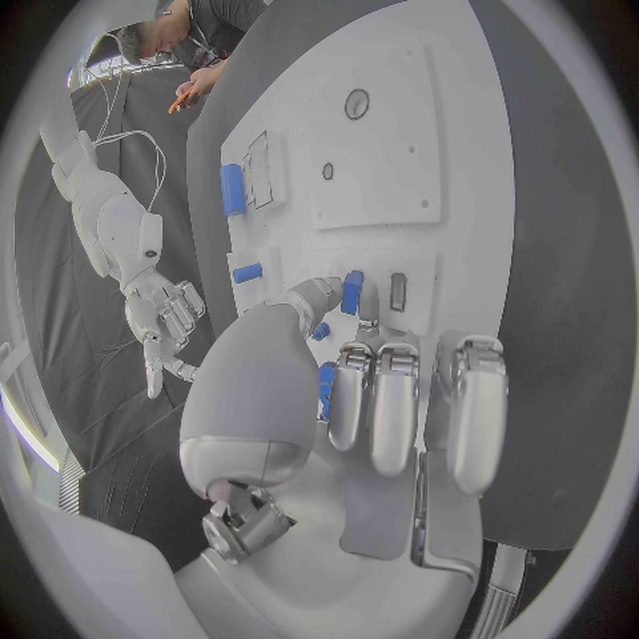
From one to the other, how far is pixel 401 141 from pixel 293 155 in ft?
0.39

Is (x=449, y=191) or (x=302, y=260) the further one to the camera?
(x=302, y=260)

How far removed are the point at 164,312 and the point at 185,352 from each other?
106.0 centimetres

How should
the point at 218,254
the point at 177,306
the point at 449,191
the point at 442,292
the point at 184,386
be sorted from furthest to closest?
the point at 184,386 > the point at 218,254 > the point at 177,306 > the point at 442,292 > the point at 449,191

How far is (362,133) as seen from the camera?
10.8 cm

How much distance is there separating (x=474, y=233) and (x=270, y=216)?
0.717ft

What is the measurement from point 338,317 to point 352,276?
58 mm

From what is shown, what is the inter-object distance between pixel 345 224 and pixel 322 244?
3.7cm

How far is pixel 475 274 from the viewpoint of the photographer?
95 millimetres

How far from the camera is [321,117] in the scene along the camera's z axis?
0.12 m

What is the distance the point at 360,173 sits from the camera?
0.12 m

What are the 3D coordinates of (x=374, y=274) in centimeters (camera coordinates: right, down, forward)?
(4.3, -2.9, 14.0)

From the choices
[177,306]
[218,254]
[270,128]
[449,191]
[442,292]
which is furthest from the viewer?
[218,254]

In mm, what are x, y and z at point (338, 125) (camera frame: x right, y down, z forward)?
(15, -131, 117)

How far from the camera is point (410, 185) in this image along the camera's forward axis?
10.1 cm

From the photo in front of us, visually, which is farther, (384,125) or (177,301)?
(177,301)

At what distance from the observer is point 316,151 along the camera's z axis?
138 mm

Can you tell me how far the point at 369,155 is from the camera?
11.1 cm

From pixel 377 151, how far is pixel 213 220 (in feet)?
1.35

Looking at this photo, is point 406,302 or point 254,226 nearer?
point 406,302

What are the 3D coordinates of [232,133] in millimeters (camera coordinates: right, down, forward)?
(-154, -259, 225)

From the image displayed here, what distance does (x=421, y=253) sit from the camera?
0.368 feet

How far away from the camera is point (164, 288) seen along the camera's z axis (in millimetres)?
210
